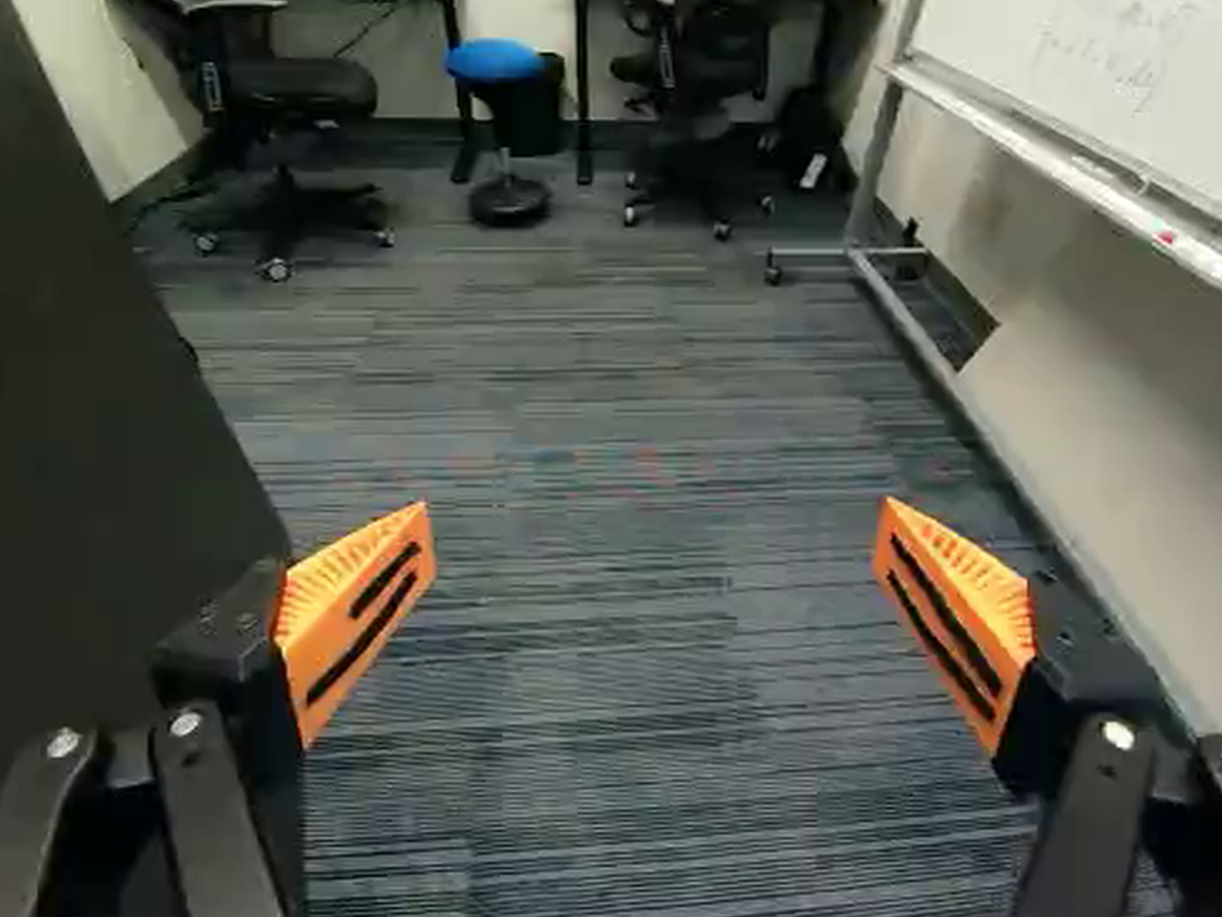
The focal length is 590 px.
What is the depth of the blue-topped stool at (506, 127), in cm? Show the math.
Actual size ~ 63.5 cm
Opposite edges: (506, 41), (506, 226)
Apparent size = 226 - 41 = 185 px
Distance = focal length * actual size / apparent size = 590 * 63.5 / 185 = 202.5 cm
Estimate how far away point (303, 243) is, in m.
2.184
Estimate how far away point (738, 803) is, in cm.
88.1
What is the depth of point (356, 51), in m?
2.828
